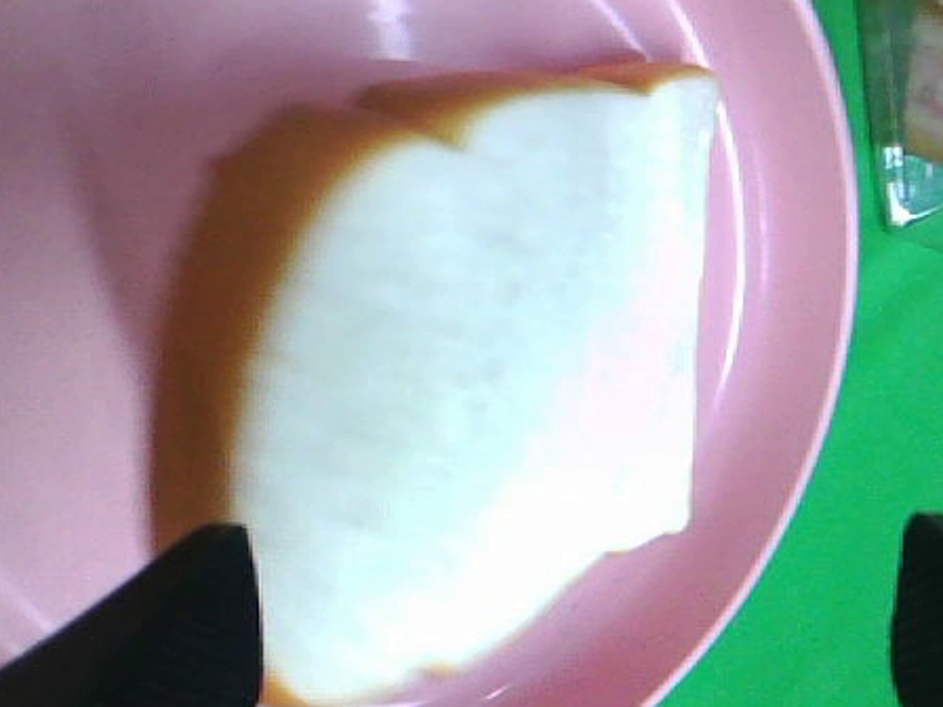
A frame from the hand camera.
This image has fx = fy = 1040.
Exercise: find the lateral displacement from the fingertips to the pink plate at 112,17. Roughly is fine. Left by 7 centimetres
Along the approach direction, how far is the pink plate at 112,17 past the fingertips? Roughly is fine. Around 7 centimetres
